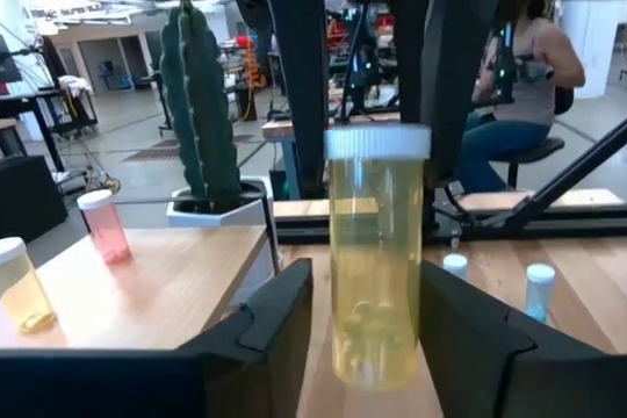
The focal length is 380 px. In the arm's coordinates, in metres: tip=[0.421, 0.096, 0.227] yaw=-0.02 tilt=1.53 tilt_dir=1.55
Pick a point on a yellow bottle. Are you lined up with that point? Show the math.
Yellow bottle: at (375, 232)
Going straight down, the gripper lands at: (369, 277)
Offset right in the picture ≈ 0.002 m
Offset up in the picture ≈ -0.011 m (measured parallel to the ground, though from here the point appears above the landing spot)
Picture right, in the arm's axes = (cos(yaw), sin(yaw)) = (cos(-0.02), sin(-0.02)) = (1.000, -0.020)
Picture up, in the arm's axes = (-sin(yaw), cos(yaw)) = (0.020, 1.000)
Move = offset right · picture right + offset up · picture up = 0.002 · (1.000, -0.020) + (-0.011) · (0.020, 1.000) = (0.002, -0.011) m
New position = tip + move = (0.421, 0.096) + (0.002, -0.011) = (0.423, 0.085) m
Length of the move = √(0.002² + (-0.011)²) = 0.011 m
Lined up (within 0.02 m)? 0.011 < 0.02, so yes
